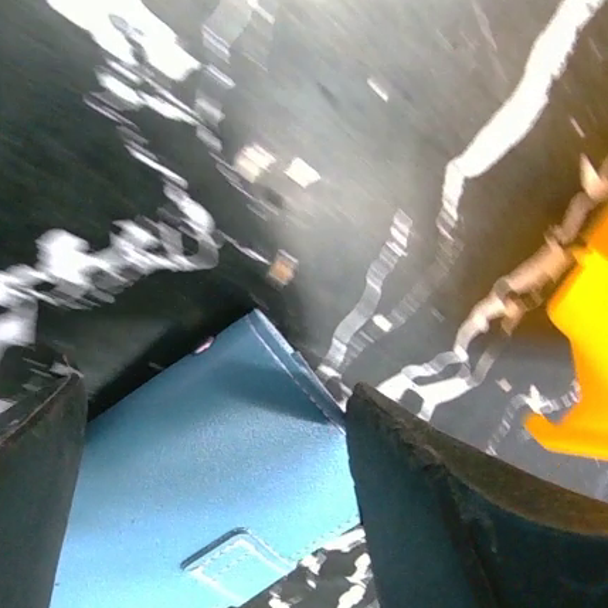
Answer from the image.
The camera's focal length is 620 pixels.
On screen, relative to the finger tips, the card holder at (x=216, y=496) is lower.
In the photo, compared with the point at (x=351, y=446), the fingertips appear higher.
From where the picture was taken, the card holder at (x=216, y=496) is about 6 inches away.
